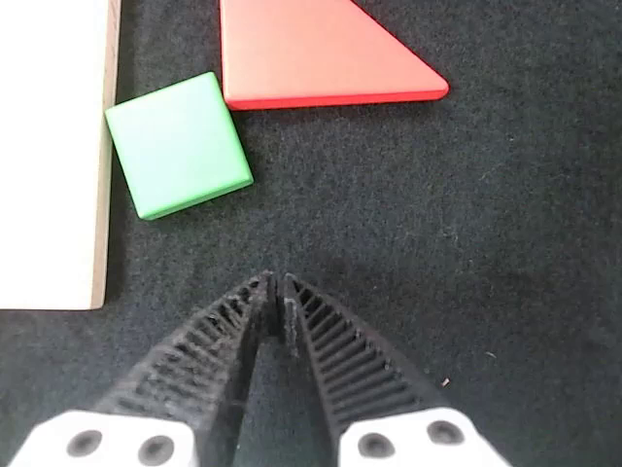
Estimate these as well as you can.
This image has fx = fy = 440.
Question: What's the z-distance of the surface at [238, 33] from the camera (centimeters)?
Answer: 14.8 cm

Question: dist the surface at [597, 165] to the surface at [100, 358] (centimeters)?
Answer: 17.8 cm

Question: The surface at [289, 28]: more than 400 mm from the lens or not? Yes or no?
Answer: No

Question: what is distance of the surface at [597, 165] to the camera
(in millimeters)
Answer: 150 mm

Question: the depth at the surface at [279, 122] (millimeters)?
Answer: 151 mm

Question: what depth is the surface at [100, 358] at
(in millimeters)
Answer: 144 mm

